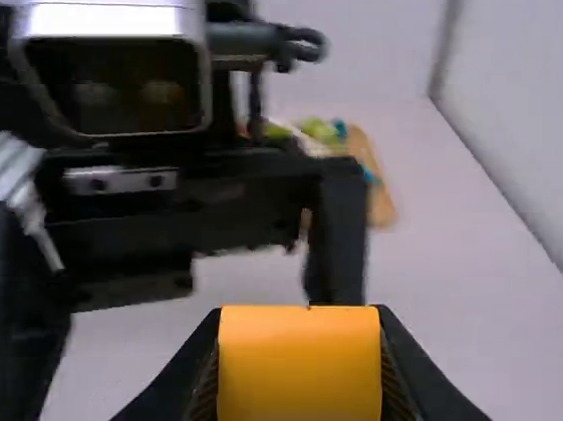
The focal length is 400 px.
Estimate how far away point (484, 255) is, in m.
0.474
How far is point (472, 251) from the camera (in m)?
0.478
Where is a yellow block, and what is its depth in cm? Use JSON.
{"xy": [295, 363], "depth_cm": 6.9}
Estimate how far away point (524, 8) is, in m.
0.527
